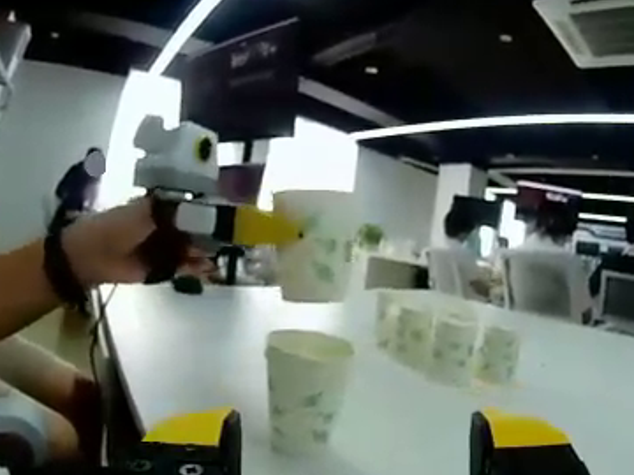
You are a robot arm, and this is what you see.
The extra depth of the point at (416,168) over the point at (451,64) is 2.9 m.
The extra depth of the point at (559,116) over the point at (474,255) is 1.2 m.
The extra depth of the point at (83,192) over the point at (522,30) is 0.9 m.
